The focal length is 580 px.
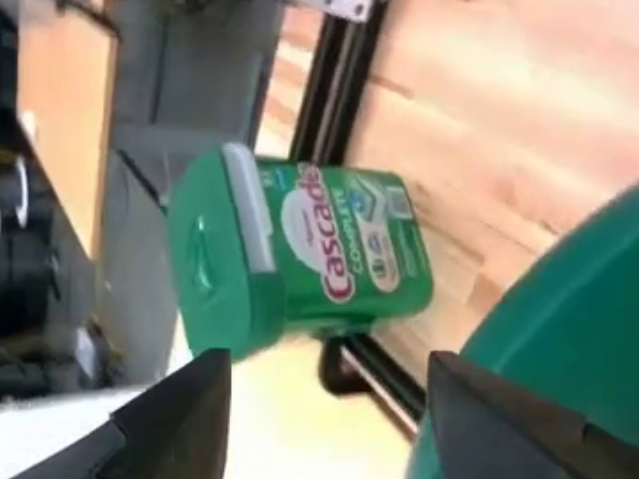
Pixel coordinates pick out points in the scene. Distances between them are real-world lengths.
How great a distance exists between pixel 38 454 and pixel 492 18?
769 millimetres

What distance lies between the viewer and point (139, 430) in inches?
2.68

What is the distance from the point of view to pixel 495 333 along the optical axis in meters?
0.196

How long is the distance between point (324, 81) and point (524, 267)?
0.985 ft

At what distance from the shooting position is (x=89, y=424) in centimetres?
83.8

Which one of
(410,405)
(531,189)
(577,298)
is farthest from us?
(410,405)

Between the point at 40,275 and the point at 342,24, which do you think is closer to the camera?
the point at 342,24

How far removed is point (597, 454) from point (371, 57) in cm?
56.1

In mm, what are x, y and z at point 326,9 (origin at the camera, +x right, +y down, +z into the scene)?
(6, -233, 604)

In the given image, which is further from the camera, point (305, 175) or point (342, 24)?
point (342, 24)

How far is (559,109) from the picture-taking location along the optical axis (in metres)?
0.426

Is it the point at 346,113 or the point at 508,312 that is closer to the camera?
the point at 508,312

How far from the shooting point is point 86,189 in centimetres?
189.9

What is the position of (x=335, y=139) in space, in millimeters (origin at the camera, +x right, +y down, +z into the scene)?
(15, -103, 615)

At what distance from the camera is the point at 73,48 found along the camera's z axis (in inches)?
78.55

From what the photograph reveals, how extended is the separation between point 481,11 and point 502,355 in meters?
0.371

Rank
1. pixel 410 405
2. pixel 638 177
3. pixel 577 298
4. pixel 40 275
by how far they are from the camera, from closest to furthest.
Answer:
pixel 577 298 < pixel 638 177 < pixel 410 405 < pixel 40 275

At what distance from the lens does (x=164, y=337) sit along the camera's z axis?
117.20 inches

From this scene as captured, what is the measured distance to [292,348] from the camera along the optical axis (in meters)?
0.732

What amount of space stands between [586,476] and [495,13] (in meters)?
0.468

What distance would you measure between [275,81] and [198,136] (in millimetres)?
1608

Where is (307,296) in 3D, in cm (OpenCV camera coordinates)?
(-1.0, 4.3, 43.5)

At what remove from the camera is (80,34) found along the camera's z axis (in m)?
1.901
